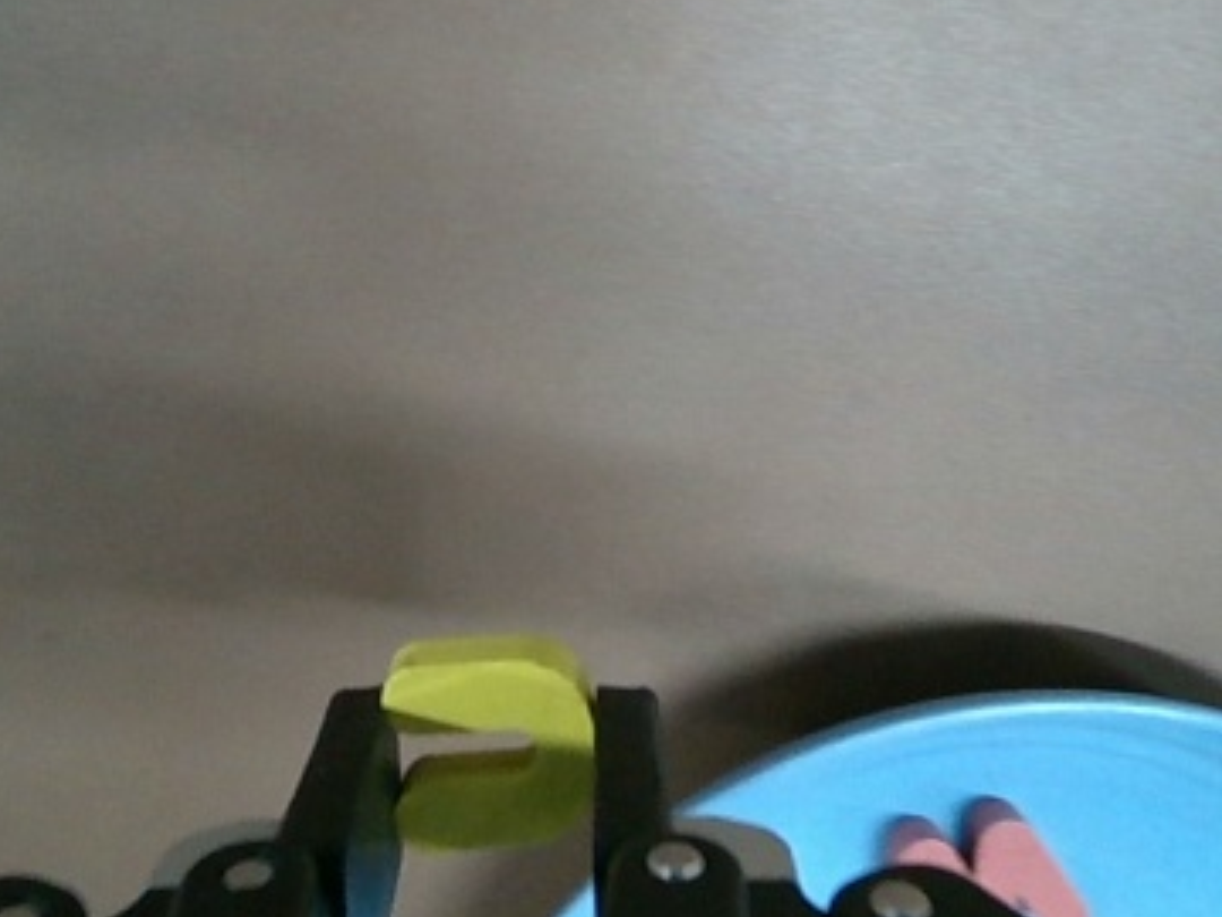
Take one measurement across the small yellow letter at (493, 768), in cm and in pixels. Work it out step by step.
Actual size ≈ 2.3 cm
Opposite edges: (481, 636), (500, 845)
Size in pixels = √((500 - 481)² + (845 - 636)²) = 210 px
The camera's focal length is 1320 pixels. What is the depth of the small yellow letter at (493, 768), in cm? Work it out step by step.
Depth = focal length × actual size / size in pixels = 1320 × 2.3 / 210 = 14.5 cm
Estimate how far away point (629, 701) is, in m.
0.15
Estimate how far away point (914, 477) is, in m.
0.22
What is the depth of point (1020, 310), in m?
0.21
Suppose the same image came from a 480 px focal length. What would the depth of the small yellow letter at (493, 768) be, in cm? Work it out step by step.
Depth = focal length × actual size / size in pixels = 480 × 2.3 / 210 = 5.3 cm
